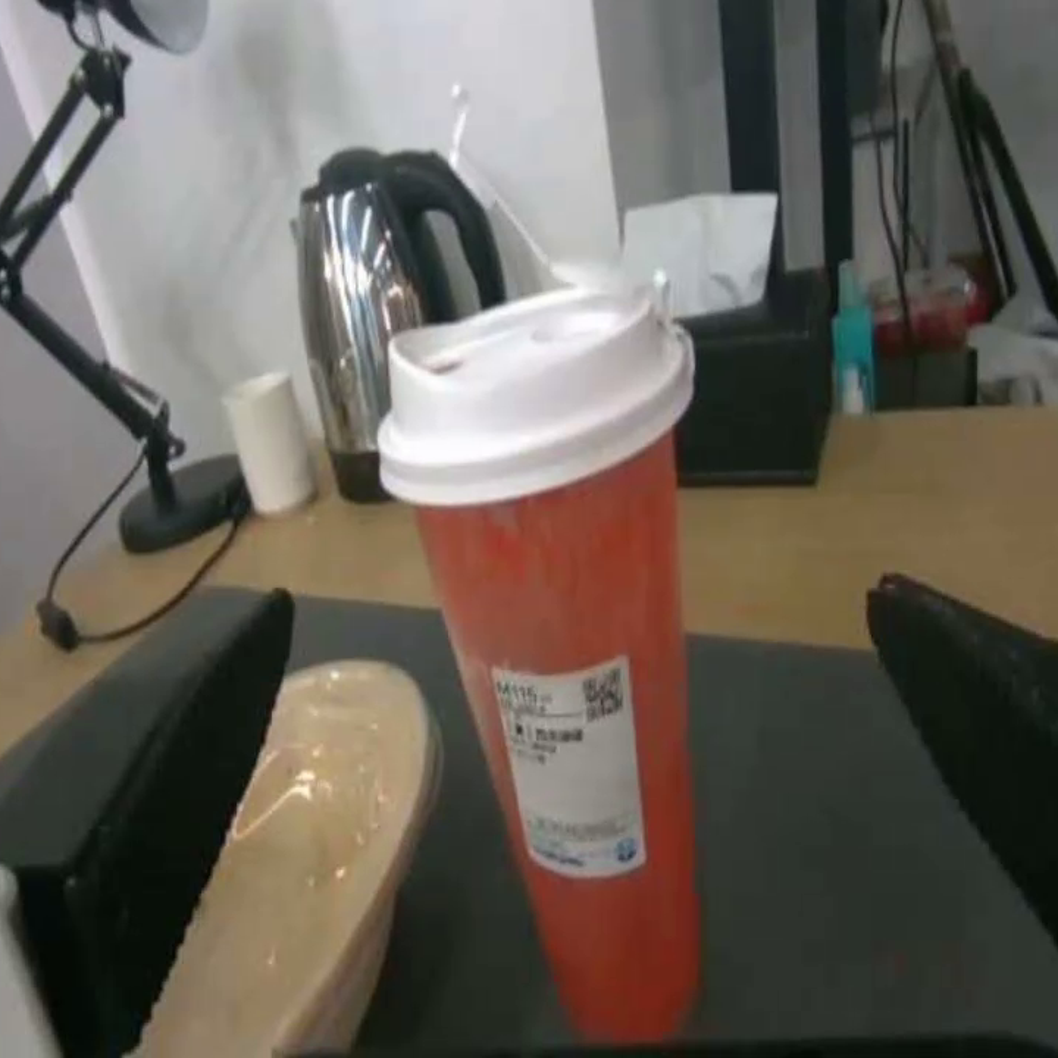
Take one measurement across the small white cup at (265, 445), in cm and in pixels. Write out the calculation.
Physical size ≈ 6.6 cm
Edge pixels: (239, 453), (307, 434)
Size in pixels = √((307 - 239)² + (453 - 434)²) = 71 px
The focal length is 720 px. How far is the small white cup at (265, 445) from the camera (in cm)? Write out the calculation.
Depth = focal length · physical size / size in pixels = 720 · 6.6 / 71 = 66.9 cm
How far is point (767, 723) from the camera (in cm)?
35.8
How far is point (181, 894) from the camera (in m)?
0.087
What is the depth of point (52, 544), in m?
1.064
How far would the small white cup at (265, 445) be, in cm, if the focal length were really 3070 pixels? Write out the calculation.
Depth = focal length · physical size / size in pixels = 3070 · 6.6 / 71 = 285.4 cm
